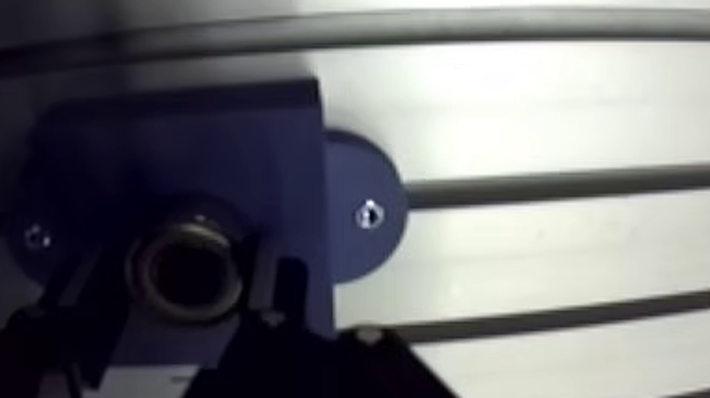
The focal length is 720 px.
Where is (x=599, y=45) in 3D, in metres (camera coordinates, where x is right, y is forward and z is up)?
(0.071, 0.193, 0.044)

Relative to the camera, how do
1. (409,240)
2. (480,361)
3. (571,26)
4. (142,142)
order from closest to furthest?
(142,142) < (571,26) < (409,240) < (480,361)

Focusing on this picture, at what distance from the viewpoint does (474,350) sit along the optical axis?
0.236 meters

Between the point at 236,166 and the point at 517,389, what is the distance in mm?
137

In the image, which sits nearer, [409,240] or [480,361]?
[409,240]

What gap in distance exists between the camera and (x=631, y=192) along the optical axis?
216mm

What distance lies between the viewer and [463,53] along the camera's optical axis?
0.191 m

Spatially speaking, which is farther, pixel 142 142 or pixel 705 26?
pixel 705 26

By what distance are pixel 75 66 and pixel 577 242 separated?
16.1 cm

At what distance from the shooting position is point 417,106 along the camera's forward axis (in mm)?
197

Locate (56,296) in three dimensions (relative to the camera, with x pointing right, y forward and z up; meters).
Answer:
(-0.068, 0.152, -0.023)

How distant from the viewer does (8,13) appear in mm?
174

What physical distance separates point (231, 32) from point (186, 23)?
0.042 feet

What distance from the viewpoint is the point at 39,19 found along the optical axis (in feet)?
0.577

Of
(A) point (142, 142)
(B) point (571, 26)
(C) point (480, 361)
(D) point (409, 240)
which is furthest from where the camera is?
(C) point (480, 361)

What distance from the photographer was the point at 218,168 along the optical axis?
173mm

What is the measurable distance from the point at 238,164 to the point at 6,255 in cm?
9.2

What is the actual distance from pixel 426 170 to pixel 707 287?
11.8 cm

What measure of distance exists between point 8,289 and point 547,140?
0.576 feet

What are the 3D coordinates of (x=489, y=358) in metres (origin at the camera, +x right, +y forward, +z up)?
(0.047, 0.238, -0.054)

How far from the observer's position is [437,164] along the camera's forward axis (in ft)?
0.672

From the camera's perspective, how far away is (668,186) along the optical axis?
21.7 centimetres

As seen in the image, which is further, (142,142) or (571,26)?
(571,26)
